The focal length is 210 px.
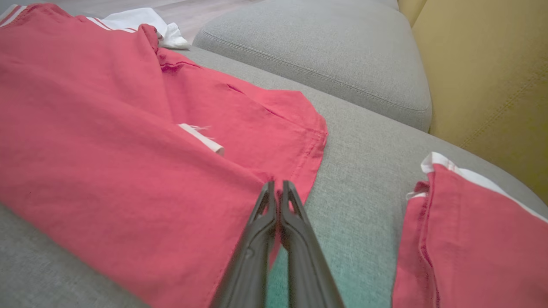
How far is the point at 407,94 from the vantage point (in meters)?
0.424

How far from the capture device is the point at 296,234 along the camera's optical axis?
72 millimetres

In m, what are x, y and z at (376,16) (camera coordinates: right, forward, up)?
(0.358, 0.766, 0.476)

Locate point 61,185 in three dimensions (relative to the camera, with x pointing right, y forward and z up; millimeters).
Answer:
(-108, 104, -16)

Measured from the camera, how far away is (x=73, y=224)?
0.323 ft

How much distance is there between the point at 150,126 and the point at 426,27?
1.087 metres

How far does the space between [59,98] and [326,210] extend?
0.630 ft

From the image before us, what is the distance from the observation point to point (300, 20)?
537 millimetres

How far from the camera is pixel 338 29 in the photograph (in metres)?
0.540

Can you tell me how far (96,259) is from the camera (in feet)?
0.306

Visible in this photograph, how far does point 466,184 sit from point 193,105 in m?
0.211

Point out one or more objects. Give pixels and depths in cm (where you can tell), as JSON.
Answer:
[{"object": "garment", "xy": [106, 128], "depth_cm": 12.7}, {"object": "label", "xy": [201, 138]}]

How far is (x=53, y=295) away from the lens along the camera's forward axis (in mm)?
88

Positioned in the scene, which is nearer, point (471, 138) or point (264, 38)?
point (471, 138)

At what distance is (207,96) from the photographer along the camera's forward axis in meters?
0.189

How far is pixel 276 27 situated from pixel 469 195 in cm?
48.1

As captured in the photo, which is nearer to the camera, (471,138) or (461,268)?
(461,268)

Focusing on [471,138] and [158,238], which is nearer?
[158,238]
